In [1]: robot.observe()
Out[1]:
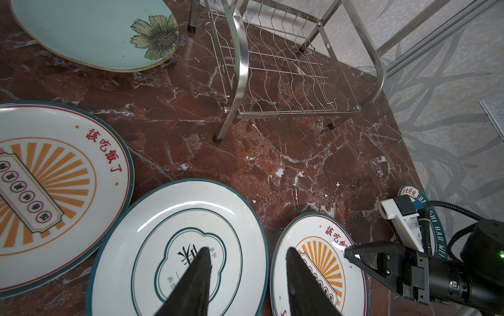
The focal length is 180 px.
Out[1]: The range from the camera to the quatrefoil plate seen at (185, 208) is 242 mm.
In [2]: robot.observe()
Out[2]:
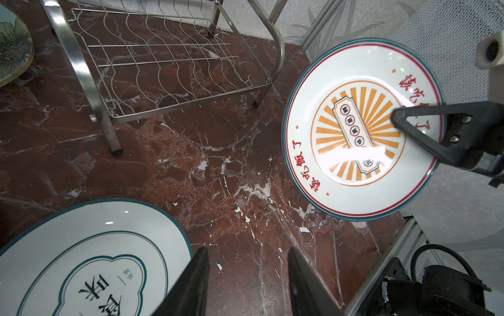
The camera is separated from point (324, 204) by 217 mm.
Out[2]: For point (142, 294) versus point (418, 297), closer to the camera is point (142, 294).
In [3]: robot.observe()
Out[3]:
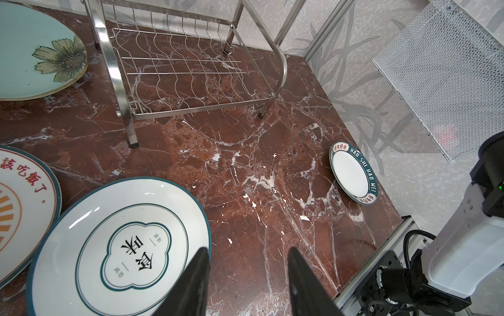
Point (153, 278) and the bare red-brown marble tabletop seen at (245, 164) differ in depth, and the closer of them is point (153, 278).
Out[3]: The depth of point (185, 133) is 374 mm.
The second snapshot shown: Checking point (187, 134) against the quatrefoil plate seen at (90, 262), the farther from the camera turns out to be point (187, 134).
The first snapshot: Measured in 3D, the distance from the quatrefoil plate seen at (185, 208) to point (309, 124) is 328 mm.
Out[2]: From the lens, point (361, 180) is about 229 mm away.
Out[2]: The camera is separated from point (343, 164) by 227 mm.
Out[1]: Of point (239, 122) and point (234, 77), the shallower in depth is point (234, 77).
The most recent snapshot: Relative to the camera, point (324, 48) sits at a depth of 778 mm.
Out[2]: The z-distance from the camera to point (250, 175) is 365 mm.
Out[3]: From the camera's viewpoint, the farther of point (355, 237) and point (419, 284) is point (355, 237).
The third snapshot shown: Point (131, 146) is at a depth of 314 mm.
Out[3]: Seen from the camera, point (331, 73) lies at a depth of 769 mm.
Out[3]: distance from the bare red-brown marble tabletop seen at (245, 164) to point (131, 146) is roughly 223 mm
